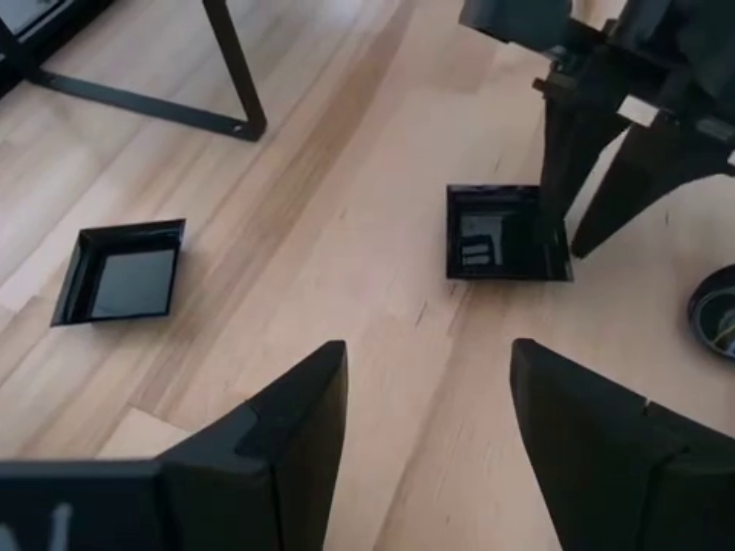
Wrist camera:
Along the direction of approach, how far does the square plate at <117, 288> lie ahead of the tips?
around 159 mm
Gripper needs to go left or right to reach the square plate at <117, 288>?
left
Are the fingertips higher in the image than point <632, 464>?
yes
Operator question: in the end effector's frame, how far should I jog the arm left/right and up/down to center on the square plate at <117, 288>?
161 mm to the left, 42 mm down
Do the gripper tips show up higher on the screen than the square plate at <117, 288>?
no
